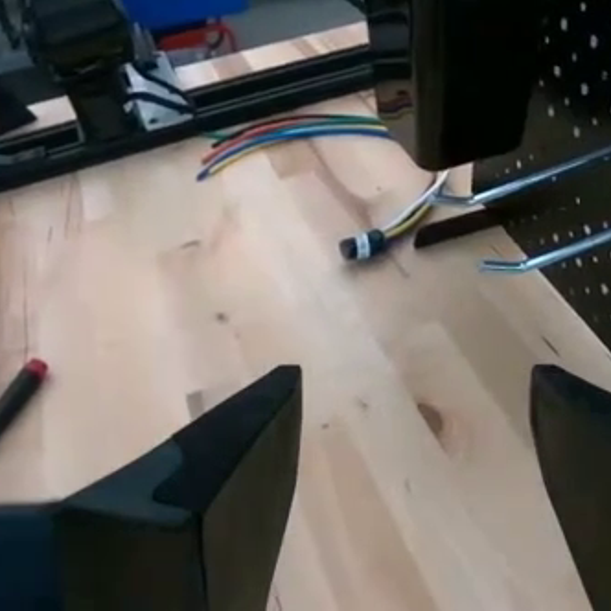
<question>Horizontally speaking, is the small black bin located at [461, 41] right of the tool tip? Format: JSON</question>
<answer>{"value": true}</answer>
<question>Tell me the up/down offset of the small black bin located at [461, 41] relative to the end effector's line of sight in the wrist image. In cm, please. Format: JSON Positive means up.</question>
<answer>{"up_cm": 6.4}</answer>
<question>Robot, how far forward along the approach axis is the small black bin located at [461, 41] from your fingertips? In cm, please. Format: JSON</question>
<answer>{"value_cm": 20.4}</answer>
